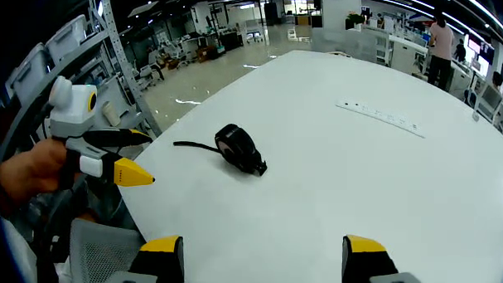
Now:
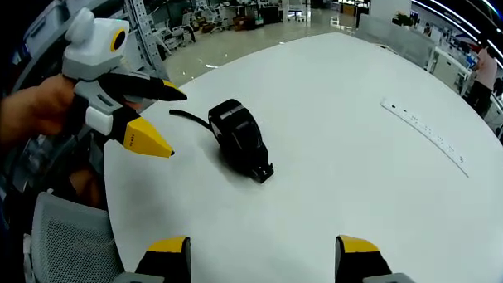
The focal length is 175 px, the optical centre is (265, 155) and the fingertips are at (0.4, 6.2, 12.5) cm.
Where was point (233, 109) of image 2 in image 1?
[233, 129]
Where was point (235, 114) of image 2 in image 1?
[236, 133]
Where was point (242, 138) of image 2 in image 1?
[243, 147]
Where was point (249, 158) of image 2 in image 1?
[249, 160]
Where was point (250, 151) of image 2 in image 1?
[249, 156]
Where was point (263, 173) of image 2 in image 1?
[260, 169]
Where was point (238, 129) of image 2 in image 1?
[239, 142]
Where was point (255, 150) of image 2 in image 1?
[252, 155]
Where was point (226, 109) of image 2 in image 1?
[228, 130]
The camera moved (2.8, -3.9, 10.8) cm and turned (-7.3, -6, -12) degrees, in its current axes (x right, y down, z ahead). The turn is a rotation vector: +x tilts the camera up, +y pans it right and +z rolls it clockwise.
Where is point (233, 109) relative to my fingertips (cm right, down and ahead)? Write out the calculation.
In image 1: (233, 129)
Lens distortion: small
Corrected for the turn = (233, 129) rotated by (7.3, 6, 12) degrees = (259, 102)
Shift in x = 259 - 233 = 26 px
Pixels from centre = 259 - 265 = -6 px
Depth = (focal length · move right - pixels from centre · move ahead) / shift = (175 · 2.8 - (-6) · 10.8) / 26 = (490 - (-64.8)) / 26 = 554.8 / 26 = 21.3 cm
Right of the camera ≈ -4.1 cm
Down from the camera ≈ -5.8 cm
Offset = (right, down, depth) - fingertips = (-4.1, -5.8, 21.3) - (0.4, 6.2, 12.5) = (-4.5, -12.0, 8.8) cm
If I closed now, would that point be between the fingertips? no
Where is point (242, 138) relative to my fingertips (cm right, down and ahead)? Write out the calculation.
In image 1: (243, 147)
Lens distortion: small
Corrected for the turn = (243, 147) rotated by (7.3, 6, 12) degrees = (266, 122)
Shift in x = 266 - 242 = 24 px
Pixels from centre = 266 - 265 = 1 px
Depth = (focal length · move right - pixels from centre · move ahead) / shift = (175 · 2.8 - 1 · 10.8) / 24 = (490 - 10.8) / 24 = 479.2 / 24 = 20.0 cm
Right of the camera = (x - centre x) · depth / focal length = (242 - 265) · 20.0 / 175 = -2.6 cm
Down from the camera = (y - centre y) · depth / focal length = (138 - 155) · 20.0 / 175 = -1.9 cm
Offset = (right, down, depth) - fingertips = (-2.6, -1.9, 20.0) - (0.4, 6.2, 12.5) = (-3.0, -8.1, 7.5) cm
If I closed now, would that point be between the fingertips? no
